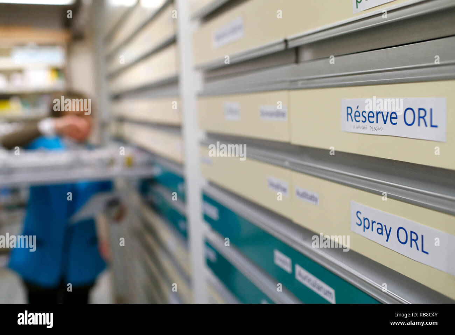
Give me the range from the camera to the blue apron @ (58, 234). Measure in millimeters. Around 3395 millimeters.
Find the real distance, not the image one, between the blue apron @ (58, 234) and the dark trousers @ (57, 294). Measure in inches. Around 13.5 inches.
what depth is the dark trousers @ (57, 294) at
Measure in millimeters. Around 3454 millimeters.
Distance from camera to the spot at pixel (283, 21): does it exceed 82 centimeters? Yes.
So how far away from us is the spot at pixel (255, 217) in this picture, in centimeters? Around 213.6 centimeters.
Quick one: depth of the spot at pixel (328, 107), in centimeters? Around 167.9 centimeters.
